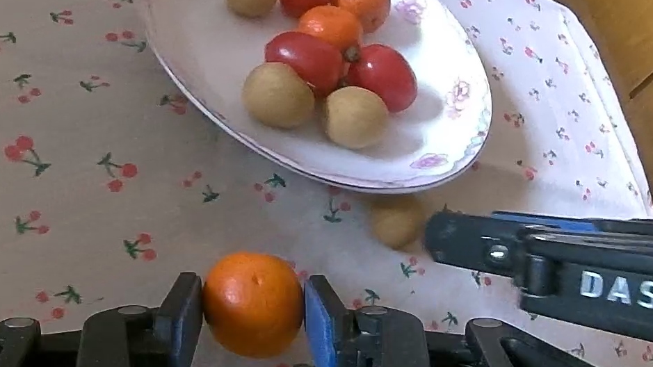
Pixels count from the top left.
If a cloth were dragged sideways across the view toward the right, which would be the final one it met, the red tomato seen at x=383, y=72 or the small tan fruit seen at x=275, y=94?
the red tomato
If this were one lens of a stereo pair, which would show the smaller disparity between left and right images: the red tomato seen at x=383, y=72 or the orange seen at x=252, y=292?
the red tomato
If the camera moved only as far as the red tomato seen at x=383, y=72 is away, would it still fall short of the orange seen at x=252, y=292?
no
Would turning the camera right reduce the error in centring the white flowered plate seen at x=206, y=47?
no
Suppose the robot picks up the red tomato seen at x=383, y=72, then the orange seen at x=252, y=292. Which way does its hand move between the picks, right or left?
left
